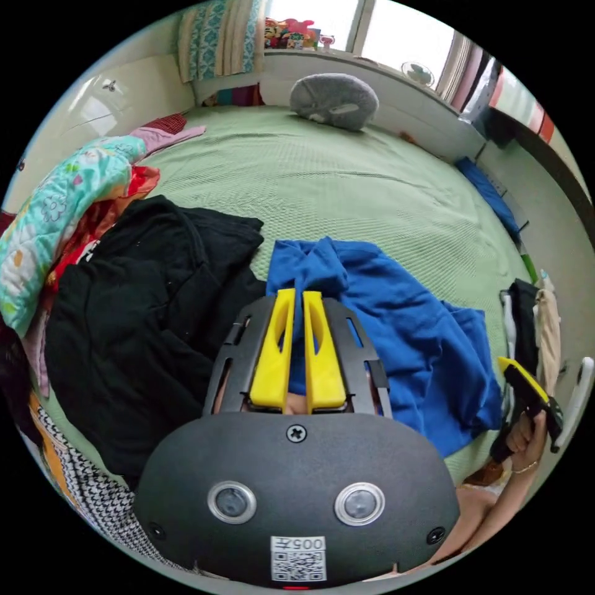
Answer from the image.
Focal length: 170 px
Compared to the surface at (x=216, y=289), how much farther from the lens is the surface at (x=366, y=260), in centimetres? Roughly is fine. About 6 cm.
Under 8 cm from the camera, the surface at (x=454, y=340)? Nope.
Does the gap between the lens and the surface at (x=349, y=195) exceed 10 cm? Yep.
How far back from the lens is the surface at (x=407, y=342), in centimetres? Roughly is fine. About 20 cm.
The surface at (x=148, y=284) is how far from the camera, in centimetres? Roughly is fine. About 15 cm.
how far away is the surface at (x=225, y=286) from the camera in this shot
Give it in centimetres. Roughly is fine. About 19 cm.
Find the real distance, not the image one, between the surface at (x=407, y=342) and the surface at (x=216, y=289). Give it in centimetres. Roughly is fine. About 25 cm.
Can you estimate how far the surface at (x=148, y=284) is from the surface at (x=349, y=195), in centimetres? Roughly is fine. About 39 cm.
